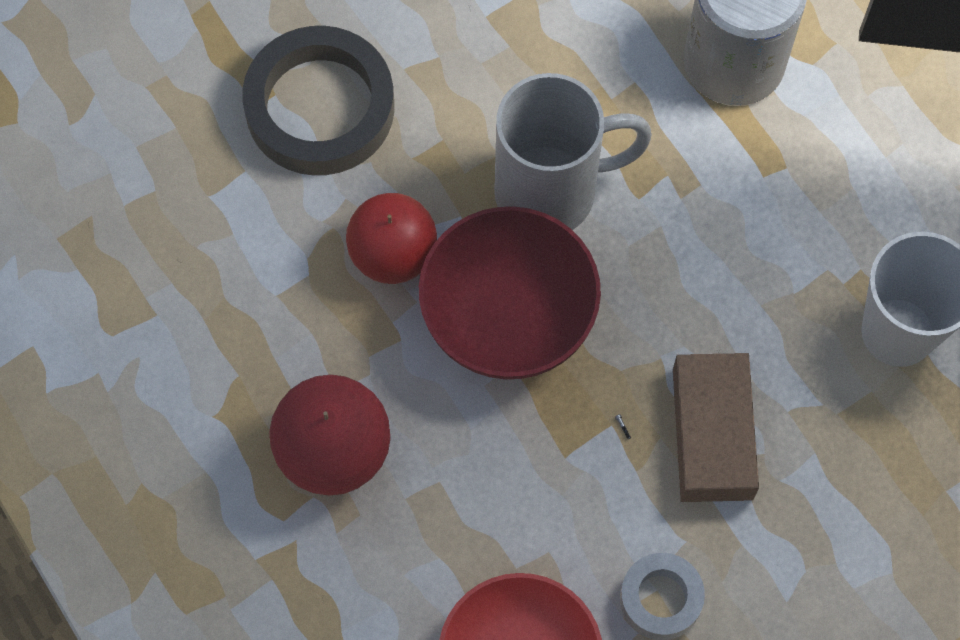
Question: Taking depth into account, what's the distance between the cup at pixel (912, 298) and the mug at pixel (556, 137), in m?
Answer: 0.3m

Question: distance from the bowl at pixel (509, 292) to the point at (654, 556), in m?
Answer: 0.2m

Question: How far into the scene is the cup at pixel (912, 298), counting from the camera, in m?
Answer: 1.4m

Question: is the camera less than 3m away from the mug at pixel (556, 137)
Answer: yes

